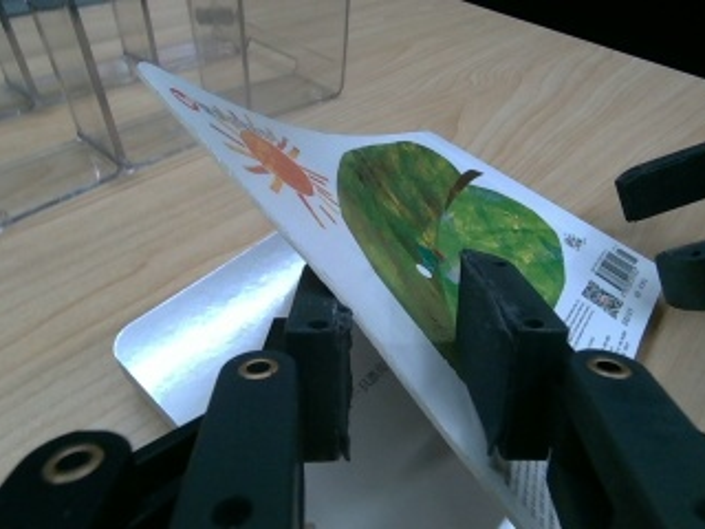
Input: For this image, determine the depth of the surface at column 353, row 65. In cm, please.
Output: 37.5 centimetres.
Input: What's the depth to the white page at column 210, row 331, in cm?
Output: About 17.5 centimetres.
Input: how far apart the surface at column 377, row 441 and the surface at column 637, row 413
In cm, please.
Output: Roughly 9.0 centimetres.
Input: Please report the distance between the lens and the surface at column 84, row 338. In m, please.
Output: 0.176 metres from the camera.
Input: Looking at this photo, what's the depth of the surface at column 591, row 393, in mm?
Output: The camera is 62 millimetres from the surface at column 591, row 393.
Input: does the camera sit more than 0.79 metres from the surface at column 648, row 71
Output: no
